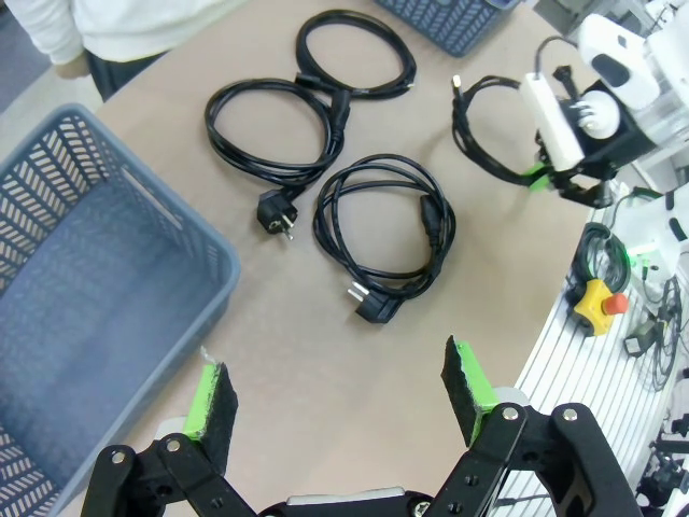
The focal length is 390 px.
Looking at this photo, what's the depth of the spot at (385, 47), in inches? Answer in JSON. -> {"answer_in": 19.8}
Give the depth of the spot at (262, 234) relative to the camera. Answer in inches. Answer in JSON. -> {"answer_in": 15.5}
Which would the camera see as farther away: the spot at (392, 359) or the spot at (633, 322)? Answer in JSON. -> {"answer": "spot at (633, 322)"}
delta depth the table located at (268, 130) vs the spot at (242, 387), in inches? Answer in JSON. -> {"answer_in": 2.9}
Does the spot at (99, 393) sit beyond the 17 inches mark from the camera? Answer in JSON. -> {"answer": false}
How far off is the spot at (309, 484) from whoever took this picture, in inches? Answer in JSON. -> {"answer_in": 13.5}
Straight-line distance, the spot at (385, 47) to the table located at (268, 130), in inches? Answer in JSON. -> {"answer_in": 9.0}
